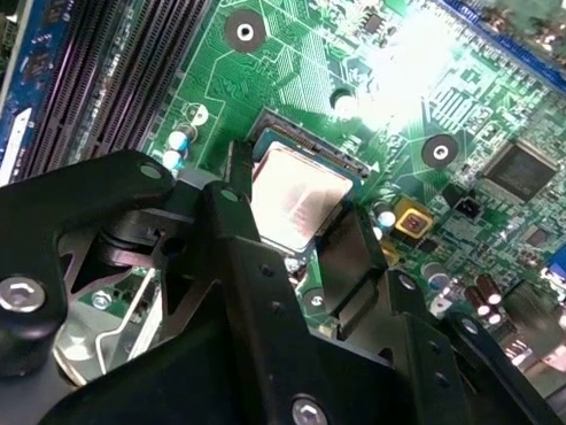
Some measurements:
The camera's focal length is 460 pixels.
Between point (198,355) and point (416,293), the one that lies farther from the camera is point (416,293).
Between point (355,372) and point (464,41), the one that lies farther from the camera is point (464,41).
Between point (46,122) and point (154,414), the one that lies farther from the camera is point (46,122).
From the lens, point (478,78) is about 6 in away.
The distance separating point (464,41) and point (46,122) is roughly 5 in.
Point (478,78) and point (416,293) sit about 3 in from each other.
